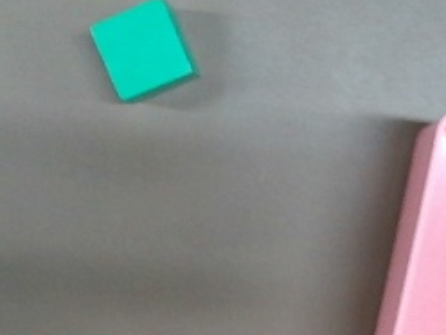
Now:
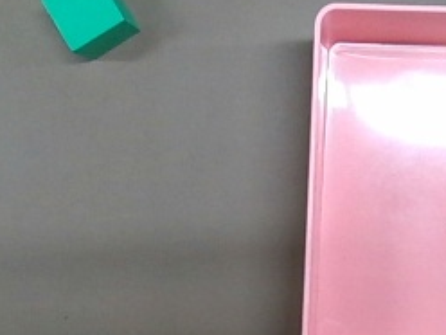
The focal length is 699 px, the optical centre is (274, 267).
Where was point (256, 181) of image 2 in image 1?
[314, 270]
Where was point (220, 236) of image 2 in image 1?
[262, 327]
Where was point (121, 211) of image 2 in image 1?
[148, 284]
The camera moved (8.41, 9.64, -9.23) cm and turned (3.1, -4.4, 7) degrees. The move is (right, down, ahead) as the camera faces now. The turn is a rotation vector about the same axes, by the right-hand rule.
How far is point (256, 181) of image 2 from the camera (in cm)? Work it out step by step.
Match in image 1: (314, 270)
Lens distortion: small
With the camera's turn undone = (314, 270) rotated by (-3.1, 4.4, -7) degrees = (371, 300)
Shift in y = 300 − 181 = 119 px
Pixels from centre = 300 − 267 = 33 px
Depth = (focal length × move down − pixels from centre × move ahead) ÷ shift = (699 × 9.64 − 33 × (-9.23)) ÷ 119 = (6738.36 − (-304.59)) ÷ 119 = 7042.95 ÷ 119 = 59.2 cm
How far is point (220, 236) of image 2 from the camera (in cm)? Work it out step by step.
Match in image 1: (262, 327)
Lens distortion: small
With the camera's turn undone = (262, 327) rotated by (-3.1, 4.4, -7) degrees = (325, 363)
Shift in y = 363 − 236 = 127 px
Pixels from centre = 363 − 267 = 96 px
Depth = (focal length × move down − pixels from centre × move ahead) ÷ shift = (699 × 9.64 − 96 × (-9.23)) ÷ 127 = (6738.36 − (-886.08)) ÷ 127 = 7624.44 ÷ 127 = 60.0 cm
